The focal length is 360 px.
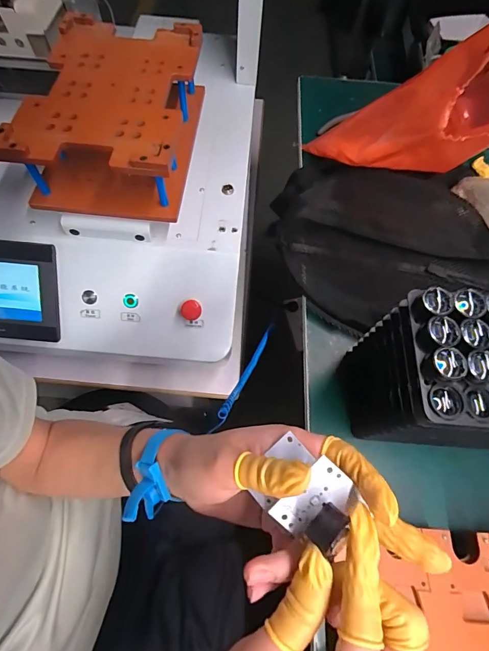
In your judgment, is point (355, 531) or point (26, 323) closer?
point (355, 531)

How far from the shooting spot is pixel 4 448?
0.325 meters

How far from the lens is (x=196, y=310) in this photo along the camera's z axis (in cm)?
50.7

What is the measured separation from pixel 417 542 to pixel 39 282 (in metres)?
0.520

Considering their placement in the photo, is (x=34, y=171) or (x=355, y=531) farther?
(x=34, y=171)

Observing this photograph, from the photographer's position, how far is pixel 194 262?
49.5 cm

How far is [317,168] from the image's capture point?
506 mm

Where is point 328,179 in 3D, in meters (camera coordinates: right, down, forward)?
(0.115, -0.204, 0.479)

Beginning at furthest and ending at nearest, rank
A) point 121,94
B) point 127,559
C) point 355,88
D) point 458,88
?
point 355,88
point 127,559
point 121,94
point 458,88

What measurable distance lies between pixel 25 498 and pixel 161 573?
0.190 metres

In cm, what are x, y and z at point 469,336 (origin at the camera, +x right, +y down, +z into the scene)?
(16.4, 0.5, 26.8)

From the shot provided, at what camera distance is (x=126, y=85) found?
16.55 inches

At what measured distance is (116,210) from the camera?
451 millimetres

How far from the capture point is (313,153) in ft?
1.724

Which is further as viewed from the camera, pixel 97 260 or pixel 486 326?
pixel 97 260

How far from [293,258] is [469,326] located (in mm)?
237

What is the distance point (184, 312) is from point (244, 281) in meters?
0.269

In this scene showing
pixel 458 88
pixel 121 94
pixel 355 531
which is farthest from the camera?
pixel 121 94

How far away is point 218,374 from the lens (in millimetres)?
607

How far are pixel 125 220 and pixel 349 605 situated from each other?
0.439 meters

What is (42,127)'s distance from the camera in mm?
384

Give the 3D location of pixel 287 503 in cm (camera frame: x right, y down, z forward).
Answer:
(2.4, 9.6, 21.2)

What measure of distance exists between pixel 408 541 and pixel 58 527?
0.390m
